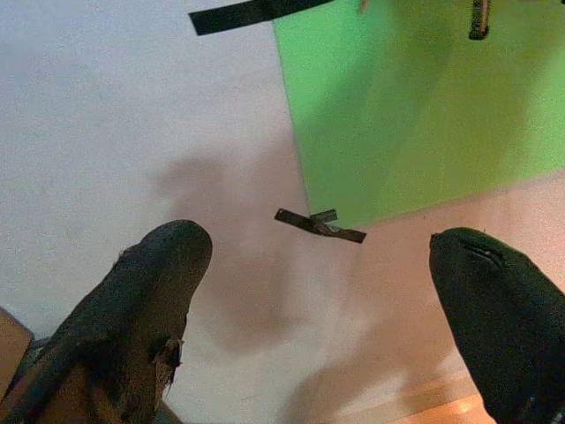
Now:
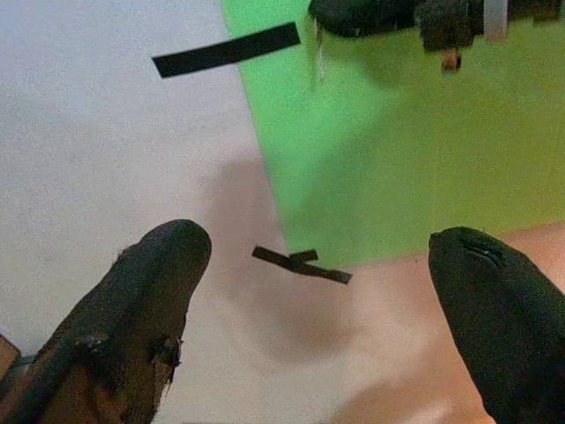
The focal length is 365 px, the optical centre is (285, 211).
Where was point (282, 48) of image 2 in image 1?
[318, 4]
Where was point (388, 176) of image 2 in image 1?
[407, 134]
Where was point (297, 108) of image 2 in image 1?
[328, 67]
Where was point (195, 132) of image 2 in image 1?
[227, 94]
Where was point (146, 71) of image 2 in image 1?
[181, 28]
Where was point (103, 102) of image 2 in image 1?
[134, 61]
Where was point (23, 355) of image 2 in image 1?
[37, 338]
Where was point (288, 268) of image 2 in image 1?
[307, 230]
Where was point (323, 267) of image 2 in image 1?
[340, 227]
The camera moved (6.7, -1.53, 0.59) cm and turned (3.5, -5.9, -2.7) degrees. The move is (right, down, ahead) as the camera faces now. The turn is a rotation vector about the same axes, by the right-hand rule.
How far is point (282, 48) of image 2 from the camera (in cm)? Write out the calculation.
Same point in image 1: (318, 4)
Lens distortion: small
Without the rotation = (318, 4) rotated by (-3.5, 5.9, 2.7) degrees = (364, 32)
Shift in x = 364 - 282 = 82 px
Pixels from centre = 364 - 285 = 79 px
Depth = (focal length * move right - pixels from centre * move ahead) / shift = (365 * 6.7 - 79 * 0.59) / 82 = (2445.5 - 46.61) / 82 = 2398.89 / 82 = 29.3 cm
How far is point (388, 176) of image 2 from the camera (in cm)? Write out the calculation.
Same point in image 1: (407, 134)
Lens distortion: small
Without the rotation = (407, 134) rotated by (-3.5, 5.9, 2.7) degrees = (452, 161)
Shift in x = 452 - 388 = 64 px
Pixels from centre = 452 - 285 = 167 px
Depth = (focal length * move right - pixels from centre * move ahead) / shift = (365 * 6.7 - 167 * 0.59) / 64 = (2445.5 - 98.53) / 64 = 2346.97 / 64 = 36.7 cm
